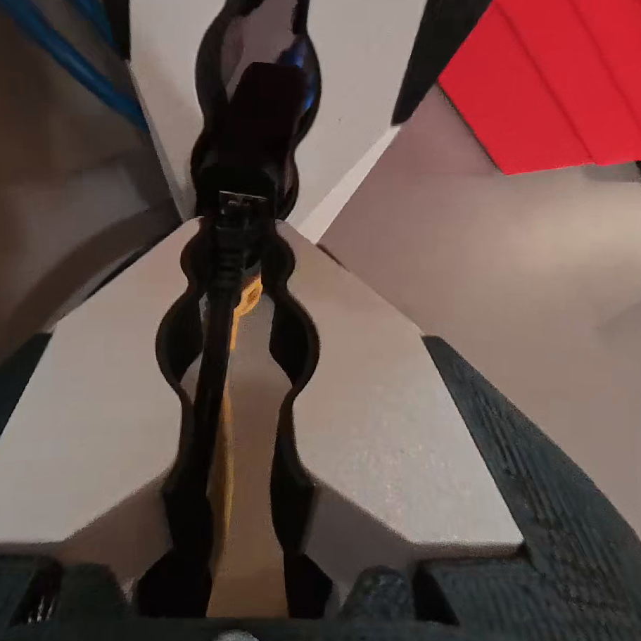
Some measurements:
<question>Range to the spot at x=53, y=465 in cm? Tell me briefly.</question>
<answer>Approximately 7.0 centimeters.</answer>
<question>From where this photo was taken, how far away is the spot at x=204, y=495 in cm? Tell me briefly.</question>
<answer>10.8 centimeters or so.</answer>
<question>Pick the farther one: the spot at x=212, y=362 or the spot at x=72, y=512. Answer in a sentence.</question>
<answer>My answer is the spot at x=212, y=362.</answer>
<question>what depth is the spot at x=125, y=216 at
I need it in cm. Answer in a sentence.</question>
<answer>The camera is 18.0 centimeters from the spot at x=125, y=216.</answer>
